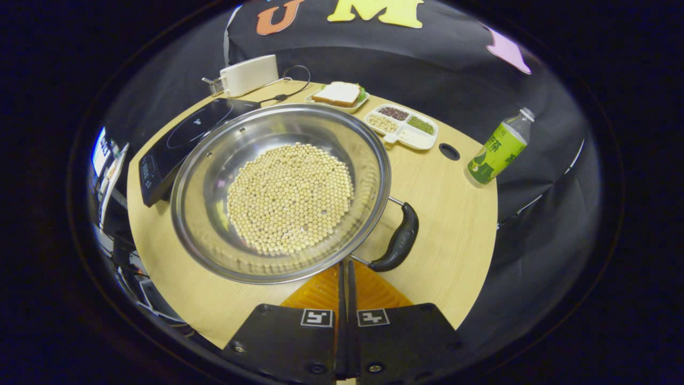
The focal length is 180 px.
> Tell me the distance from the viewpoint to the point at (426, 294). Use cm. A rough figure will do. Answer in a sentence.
The camera is 17 cm from the point at (426, 294).
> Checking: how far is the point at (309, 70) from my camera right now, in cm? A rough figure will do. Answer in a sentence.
The depth is 53 cm.
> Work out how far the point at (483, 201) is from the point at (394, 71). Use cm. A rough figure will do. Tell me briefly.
Around 54 cm.
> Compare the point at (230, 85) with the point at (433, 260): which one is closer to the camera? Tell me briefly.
Going with the point at (433, 260).
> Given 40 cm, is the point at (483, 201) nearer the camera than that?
yes
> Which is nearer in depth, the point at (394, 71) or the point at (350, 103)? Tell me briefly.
Looks like the point at (350, 103).
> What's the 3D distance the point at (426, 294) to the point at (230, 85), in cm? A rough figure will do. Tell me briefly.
Looks like 79 cm.
